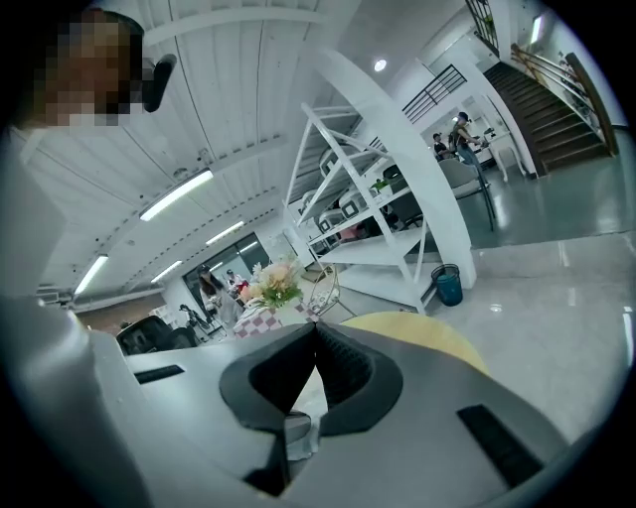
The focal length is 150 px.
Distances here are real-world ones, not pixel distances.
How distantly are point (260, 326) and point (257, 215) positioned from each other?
393.7 centimetres

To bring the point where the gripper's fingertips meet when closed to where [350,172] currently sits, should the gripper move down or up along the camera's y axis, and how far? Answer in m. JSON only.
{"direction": "up", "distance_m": 0.588}

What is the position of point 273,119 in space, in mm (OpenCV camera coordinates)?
(-663, -1934, 1755)

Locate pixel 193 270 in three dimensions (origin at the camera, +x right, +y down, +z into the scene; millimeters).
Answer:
(-3984, 639, 3951)

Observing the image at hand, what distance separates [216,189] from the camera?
2465mm

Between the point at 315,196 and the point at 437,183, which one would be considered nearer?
the point at 437,183

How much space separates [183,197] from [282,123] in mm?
2112

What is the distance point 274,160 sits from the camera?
278.5 centimetres

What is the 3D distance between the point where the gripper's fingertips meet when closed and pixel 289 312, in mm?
364

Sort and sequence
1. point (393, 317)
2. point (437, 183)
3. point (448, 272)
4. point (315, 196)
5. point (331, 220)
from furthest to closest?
point (331, 220) → point (315, 196) → point (448, 272) → point (437, 183) → point (393, 317)

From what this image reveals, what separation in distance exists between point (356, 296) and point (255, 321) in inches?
55.10

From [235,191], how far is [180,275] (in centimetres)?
334.1

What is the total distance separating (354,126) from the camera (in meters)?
1.266

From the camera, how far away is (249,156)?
202.0cm

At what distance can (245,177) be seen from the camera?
2736 millimetres

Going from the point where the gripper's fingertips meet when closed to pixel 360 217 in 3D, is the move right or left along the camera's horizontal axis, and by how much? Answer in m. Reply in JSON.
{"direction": "right", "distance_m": 0.332}

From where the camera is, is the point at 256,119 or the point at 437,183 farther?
the point at 256,119

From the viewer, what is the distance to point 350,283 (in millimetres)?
2253

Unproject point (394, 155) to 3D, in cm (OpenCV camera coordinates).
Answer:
(60.6, -76.7, 102.0)

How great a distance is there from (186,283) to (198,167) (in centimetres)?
397.9

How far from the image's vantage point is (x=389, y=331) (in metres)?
0.382

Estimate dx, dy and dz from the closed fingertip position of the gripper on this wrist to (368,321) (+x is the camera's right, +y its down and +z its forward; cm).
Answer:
(17.4, 19.0, 36.1)

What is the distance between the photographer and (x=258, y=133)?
6.114 ft

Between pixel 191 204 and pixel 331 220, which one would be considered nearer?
pixel 331 220

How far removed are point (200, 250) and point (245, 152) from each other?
3.434 metres

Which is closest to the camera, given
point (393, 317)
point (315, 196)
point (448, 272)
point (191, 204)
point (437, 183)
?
point (393, 317)

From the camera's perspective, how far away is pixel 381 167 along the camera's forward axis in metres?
4.475
